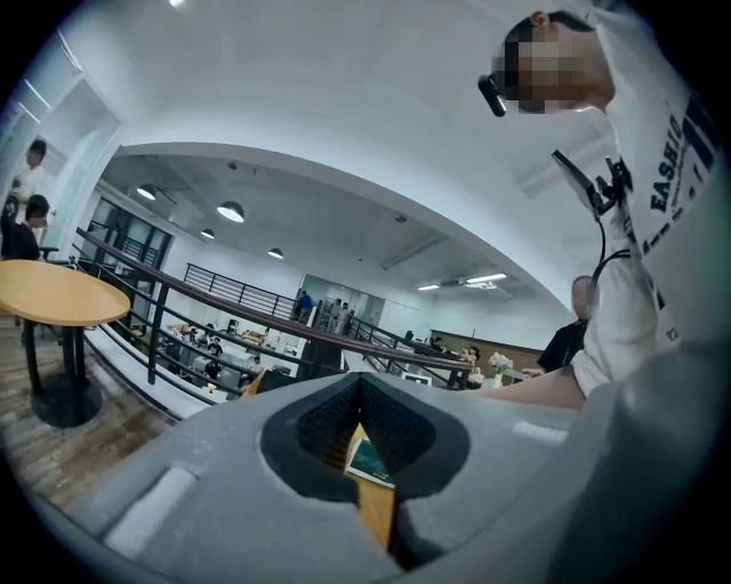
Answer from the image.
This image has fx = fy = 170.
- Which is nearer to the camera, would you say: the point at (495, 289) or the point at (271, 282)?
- the point at (495, 289)
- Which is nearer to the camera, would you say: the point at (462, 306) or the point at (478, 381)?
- the point at (478, 381)
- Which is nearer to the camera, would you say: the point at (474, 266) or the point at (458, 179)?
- the point at (458, 179)
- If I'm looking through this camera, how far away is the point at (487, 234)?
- about 4.8 feet
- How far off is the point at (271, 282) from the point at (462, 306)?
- about 23.8 feet
